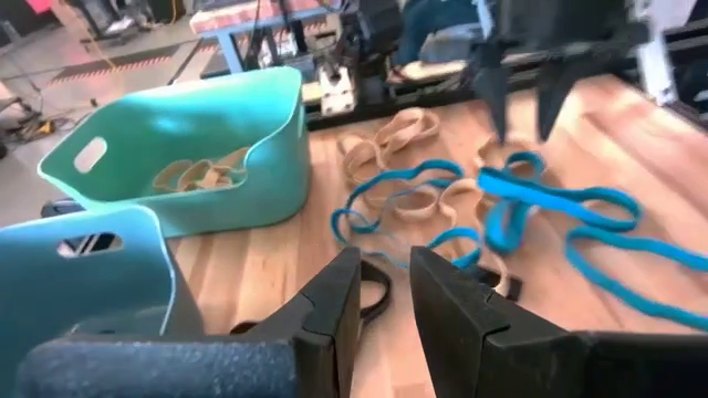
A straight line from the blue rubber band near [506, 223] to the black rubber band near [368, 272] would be 0.139 meters long.
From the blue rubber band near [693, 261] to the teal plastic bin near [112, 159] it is 0.620 meters.
